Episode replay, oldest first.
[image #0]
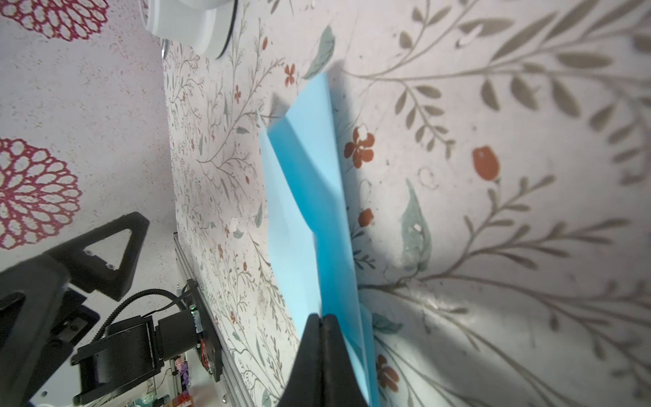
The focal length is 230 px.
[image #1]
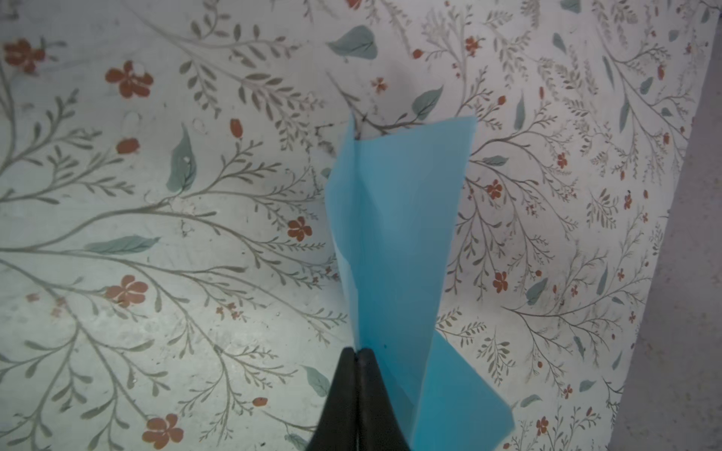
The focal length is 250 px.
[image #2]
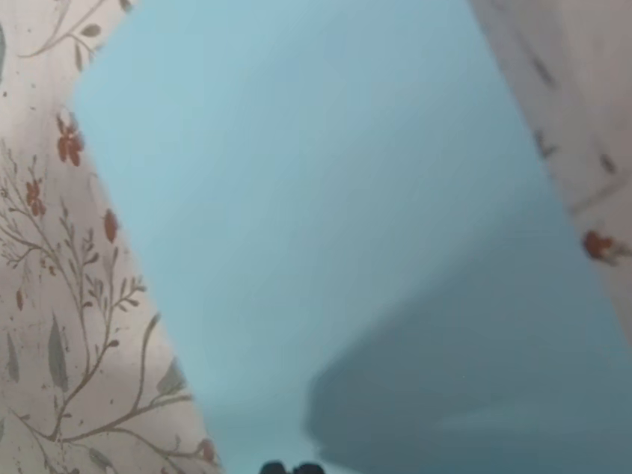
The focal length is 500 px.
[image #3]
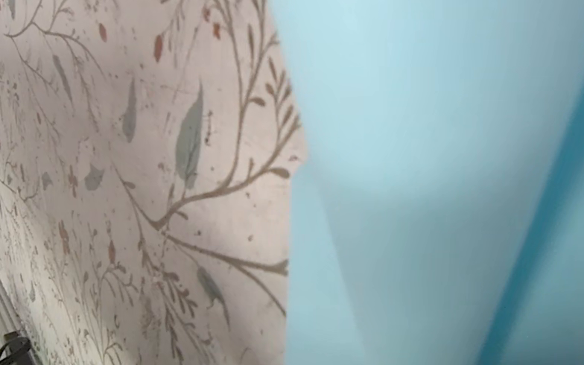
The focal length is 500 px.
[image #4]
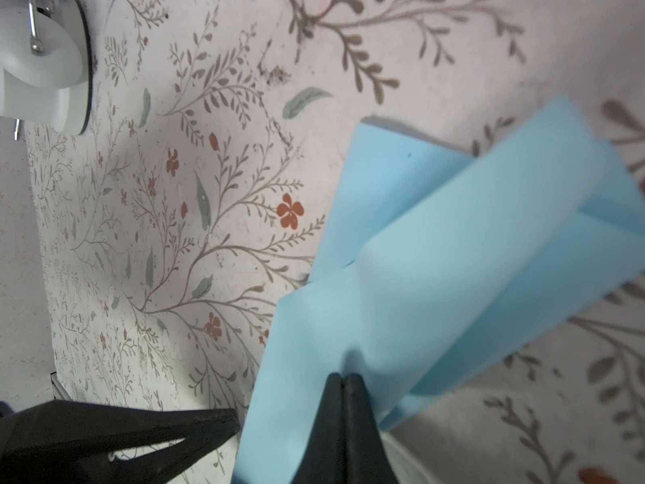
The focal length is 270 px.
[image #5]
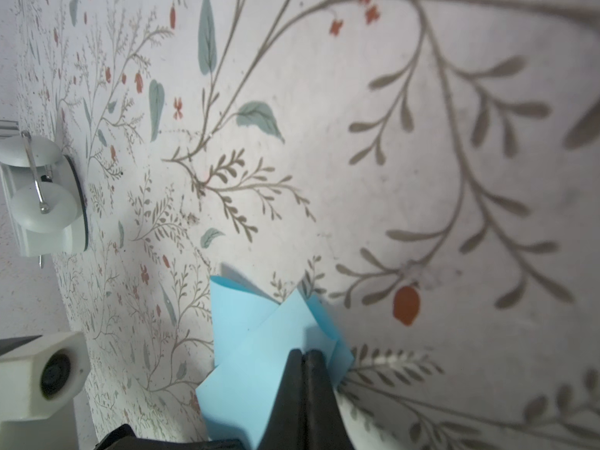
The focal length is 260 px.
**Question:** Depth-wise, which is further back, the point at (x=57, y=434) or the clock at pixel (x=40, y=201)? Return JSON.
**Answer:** {"answer": "clock at pixel (x=40, y=201)"}

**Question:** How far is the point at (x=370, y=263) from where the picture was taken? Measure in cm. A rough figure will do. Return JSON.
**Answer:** {"answer_cm": 8}

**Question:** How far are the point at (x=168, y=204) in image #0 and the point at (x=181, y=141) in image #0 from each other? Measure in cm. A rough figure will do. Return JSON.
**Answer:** {"answer_cm": 29}

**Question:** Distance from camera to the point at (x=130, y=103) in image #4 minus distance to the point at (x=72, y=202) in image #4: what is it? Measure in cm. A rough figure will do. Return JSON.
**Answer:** {"answer_cm": -14}

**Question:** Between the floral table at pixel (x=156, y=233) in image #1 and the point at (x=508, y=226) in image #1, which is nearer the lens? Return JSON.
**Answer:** {"answer": "floral table at pixel (x=156, y=233) in image #1"}

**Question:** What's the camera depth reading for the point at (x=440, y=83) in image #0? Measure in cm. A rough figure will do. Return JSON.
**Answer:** {"answer_cm": 7}

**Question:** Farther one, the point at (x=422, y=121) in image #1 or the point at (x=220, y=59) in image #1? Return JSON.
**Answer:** {"answer": "point at (x=422, y=121) in image #1"}

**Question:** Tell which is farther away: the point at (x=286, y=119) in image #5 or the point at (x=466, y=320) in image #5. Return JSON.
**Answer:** {"answer": "point at (x=286, y=119) in image #5"}

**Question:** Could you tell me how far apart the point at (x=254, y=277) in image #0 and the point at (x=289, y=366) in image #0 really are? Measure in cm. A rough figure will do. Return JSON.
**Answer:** {"answer_cm": 7}

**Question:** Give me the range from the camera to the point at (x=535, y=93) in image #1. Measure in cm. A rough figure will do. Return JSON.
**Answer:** {"answer_cm": 22}

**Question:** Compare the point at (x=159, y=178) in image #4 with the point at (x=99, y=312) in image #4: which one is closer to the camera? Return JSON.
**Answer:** {"answer": "point at (x=159, y=178) in image #4"}

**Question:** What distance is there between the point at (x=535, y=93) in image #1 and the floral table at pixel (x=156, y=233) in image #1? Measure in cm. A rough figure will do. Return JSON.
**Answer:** {"answer_cm": 30}

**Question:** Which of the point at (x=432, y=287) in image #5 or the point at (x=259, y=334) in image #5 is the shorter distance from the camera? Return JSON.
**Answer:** {"answer": "point at (x=432, y=287) in image #5"}

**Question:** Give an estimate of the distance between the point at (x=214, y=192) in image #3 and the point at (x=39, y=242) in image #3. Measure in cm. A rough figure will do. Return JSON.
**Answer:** {"answer_cm": 26}

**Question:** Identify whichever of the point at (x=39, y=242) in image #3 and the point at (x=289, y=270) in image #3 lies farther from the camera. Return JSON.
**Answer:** {"answer": "point at (x=39, y=242) in image #3"}

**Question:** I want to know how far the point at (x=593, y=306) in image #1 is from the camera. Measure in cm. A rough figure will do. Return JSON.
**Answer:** {"answer_cm": 28}

